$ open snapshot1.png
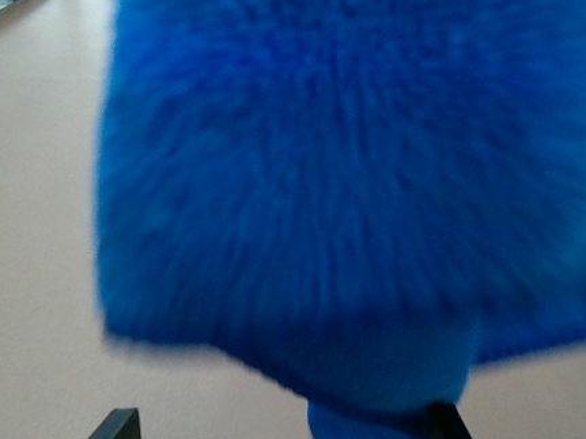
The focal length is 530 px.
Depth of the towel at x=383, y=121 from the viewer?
8.2 cm

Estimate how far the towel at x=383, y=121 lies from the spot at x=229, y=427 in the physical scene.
22.7 cm

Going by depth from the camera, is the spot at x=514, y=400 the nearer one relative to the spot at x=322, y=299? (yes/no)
no

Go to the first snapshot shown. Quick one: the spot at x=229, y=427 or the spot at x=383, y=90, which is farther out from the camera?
the spot at x=229, y=427

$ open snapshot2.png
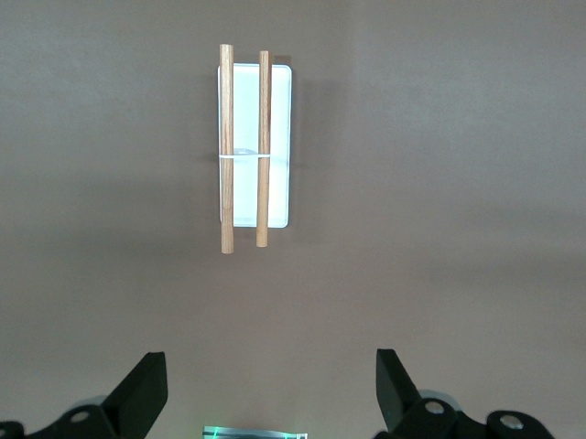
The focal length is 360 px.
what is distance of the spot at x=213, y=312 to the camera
59.9 cm

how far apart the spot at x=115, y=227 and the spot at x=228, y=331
25.2 cm

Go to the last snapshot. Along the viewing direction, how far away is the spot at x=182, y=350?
61.6 cm

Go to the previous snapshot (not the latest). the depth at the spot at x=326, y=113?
8.2 cm

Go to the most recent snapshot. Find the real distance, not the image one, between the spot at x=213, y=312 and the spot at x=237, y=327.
4.8 cm

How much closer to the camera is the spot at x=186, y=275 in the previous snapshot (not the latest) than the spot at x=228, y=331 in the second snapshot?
52.0 cm

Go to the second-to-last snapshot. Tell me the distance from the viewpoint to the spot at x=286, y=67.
8.0 cm

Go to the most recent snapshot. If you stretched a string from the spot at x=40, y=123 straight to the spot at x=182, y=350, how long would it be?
42.3 cm

